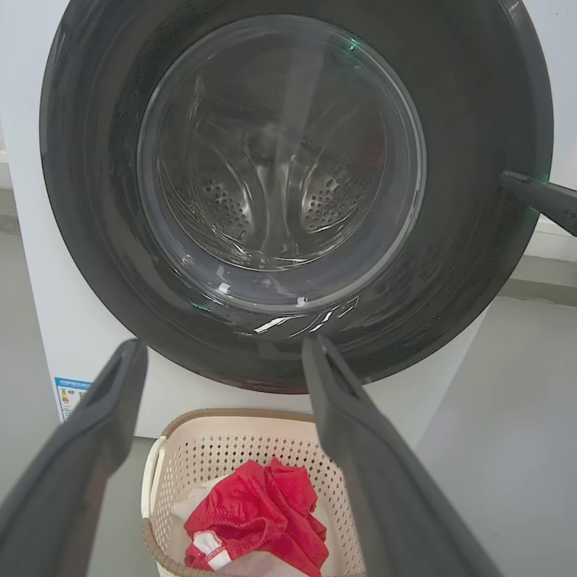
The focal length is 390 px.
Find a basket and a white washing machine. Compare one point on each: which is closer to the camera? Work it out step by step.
Basket: pixel (215, 437), depth ~ 57.1 cm
White washing machine: pixel (264, 143), depth ~ 43.4 cm
Comparison: 43.4 < 57.1
Closer: white washing machine
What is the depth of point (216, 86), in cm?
39.4
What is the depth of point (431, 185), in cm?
38.5
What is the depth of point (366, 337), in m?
0.458
